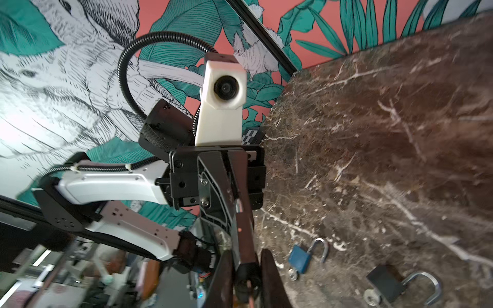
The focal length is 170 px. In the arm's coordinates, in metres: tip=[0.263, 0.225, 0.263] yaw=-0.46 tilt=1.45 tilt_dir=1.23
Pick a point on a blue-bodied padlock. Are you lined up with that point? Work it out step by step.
Blue-bodied padlock: at (300, 257)
Spot straight below the gripper: below the image
Gap right in the image ≈ -0.093 m
Gap up in the image ≈ 0.113 m
Image right, in the arm's axes = (cos(yaw), sin(yaw)) = (cos(-0.46), sin(-0.46)) = (0.896, -0.444)
Image up, in the arm's axes = (-sin(yaw), cos(yaw)) = (0.444, 0.896)
Move = gap right × image right + gap up × image up = -0.093 × (0.896, -0.444) + 0.113 × (0.444, 0.896) = (-0.033, 0.143) m
Target = tip + move = (0.263, 0.225) + (-0.033, 0.143) = (0.230, 0.368) m
Length of the move = √((-0.033)² + 0.143²) = 0.147 m
Lined up (within 0.02 m)? 0.147 ≥ 0.02, so no
